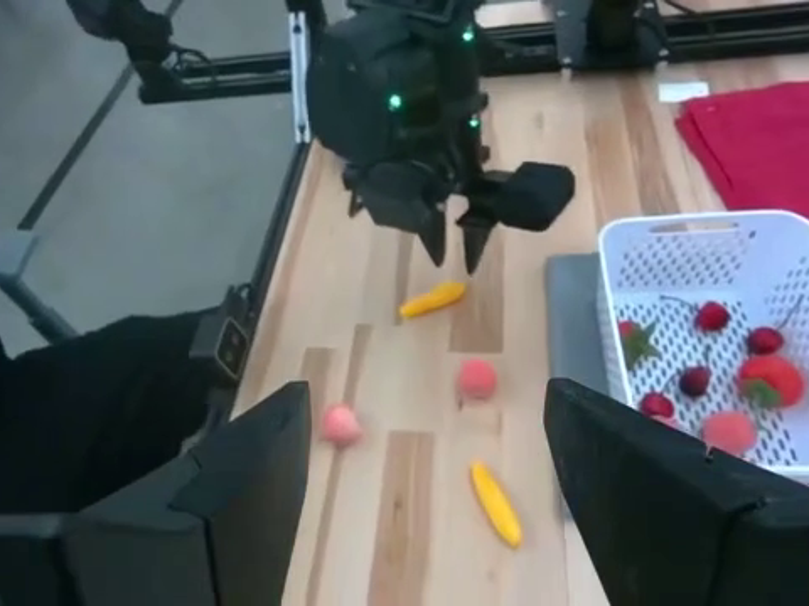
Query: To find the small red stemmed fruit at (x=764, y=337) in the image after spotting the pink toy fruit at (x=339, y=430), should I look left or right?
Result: right
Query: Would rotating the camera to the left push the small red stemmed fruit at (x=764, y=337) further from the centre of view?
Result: yes
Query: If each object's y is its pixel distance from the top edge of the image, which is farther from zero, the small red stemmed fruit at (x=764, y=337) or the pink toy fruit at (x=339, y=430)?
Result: the pink toy fruit
